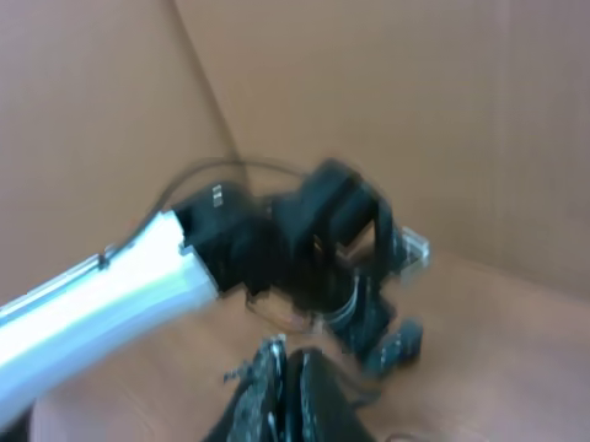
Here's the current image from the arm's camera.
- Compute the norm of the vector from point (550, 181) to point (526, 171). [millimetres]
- 30 mm
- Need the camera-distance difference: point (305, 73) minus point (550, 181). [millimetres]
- 196 mm
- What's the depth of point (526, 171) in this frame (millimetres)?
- 523 mm
